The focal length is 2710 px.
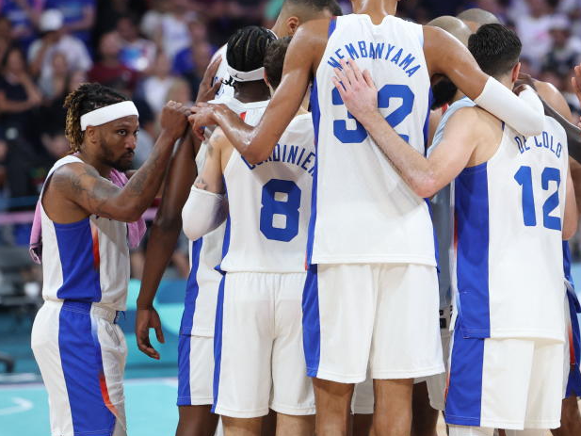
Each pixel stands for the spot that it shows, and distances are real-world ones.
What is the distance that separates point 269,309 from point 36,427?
34.9ft

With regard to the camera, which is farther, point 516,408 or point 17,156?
point 17,156

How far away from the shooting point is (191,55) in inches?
1293

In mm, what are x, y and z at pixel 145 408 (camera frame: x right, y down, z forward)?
(-1203, 1578, 22516)

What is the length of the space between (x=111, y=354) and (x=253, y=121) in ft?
3.90

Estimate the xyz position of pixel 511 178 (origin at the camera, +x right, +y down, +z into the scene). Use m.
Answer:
(0.86, -0.15, 10.57)

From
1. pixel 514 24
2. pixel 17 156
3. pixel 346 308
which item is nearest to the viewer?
pixel 346 308

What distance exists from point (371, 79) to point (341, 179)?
1.30ft

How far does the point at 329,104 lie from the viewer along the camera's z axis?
1037 cm

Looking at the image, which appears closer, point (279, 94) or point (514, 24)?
point (279, 94)

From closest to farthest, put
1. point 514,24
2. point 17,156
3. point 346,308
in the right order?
point 346,308 → point 17,156 → point 514,24

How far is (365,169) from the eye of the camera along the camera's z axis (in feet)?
33.7

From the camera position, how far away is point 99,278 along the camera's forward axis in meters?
11.6

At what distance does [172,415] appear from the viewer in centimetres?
2190

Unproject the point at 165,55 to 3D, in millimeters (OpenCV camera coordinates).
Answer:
(-1479, -1925, 32130)

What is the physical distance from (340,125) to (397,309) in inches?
29.0

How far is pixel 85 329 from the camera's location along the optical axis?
37.5 ft

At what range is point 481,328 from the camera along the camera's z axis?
10390 mm

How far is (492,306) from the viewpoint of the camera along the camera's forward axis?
10406mm

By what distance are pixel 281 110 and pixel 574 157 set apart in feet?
8.13

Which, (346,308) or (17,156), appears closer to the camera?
(346,308)

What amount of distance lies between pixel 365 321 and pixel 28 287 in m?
16.5

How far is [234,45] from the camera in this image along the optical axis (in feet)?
37.0
